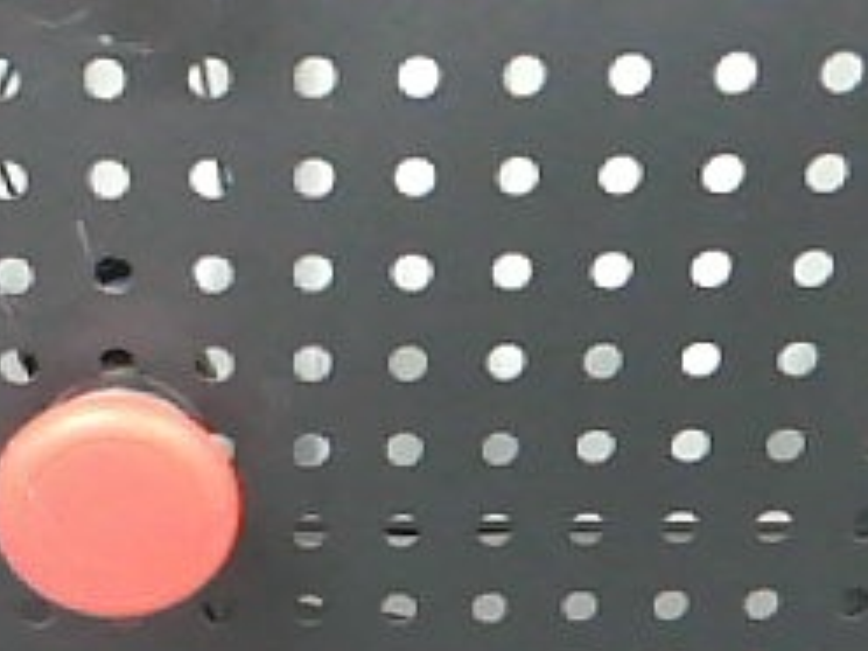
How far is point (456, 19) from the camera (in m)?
0.255
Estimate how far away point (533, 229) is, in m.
0.269
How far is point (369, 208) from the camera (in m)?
0.268
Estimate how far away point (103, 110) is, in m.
0.261
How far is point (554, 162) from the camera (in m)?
0.263
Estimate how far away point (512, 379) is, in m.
0.280
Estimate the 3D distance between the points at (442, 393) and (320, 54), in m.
0.059
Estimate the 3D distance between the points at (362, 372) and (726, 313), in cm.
5.9
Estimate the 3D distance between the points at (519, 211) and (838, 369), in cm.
6.1
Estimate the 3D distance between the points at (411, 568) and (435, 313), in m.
0.047
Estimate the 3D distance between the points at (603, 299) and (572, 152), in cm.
2.5
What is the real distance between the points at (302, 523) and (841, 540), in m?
0.093
